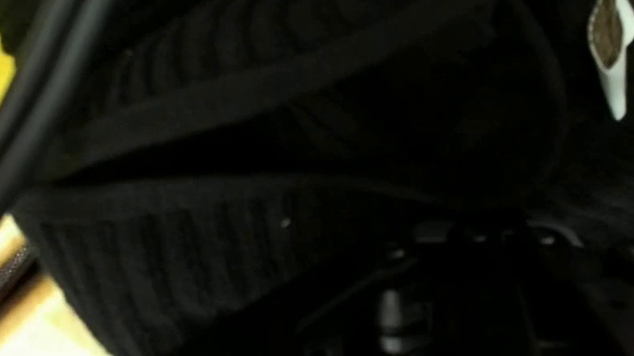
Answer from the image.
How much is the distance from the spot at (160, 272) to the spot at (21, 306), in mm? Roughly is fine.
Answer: 71
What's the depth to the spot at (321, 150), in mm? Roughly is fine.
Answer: 147
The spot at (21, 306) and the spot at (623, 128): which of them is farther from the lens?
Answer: spot at (21, 306)
